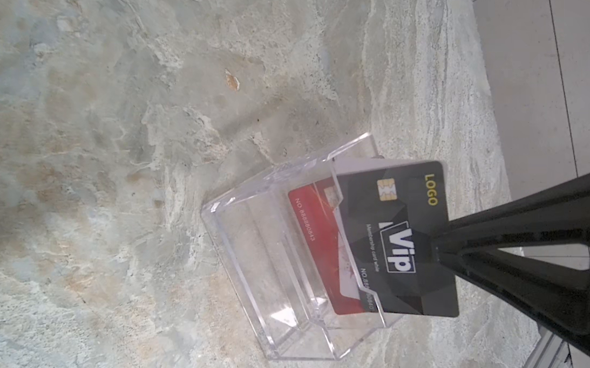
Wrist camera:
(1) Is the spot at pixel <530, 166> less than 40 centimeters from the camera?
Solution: No
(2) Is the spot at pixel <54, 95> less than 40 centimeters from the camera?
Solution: Yes
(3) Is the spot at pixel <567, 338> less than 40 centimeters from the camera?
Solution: Yes
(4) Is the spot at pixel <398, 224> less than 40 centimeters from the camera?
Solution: Yes
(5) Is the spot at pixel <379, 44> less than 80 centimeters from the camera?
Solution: Yes
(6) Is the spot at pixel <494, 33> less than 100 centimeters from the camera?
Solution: Yes
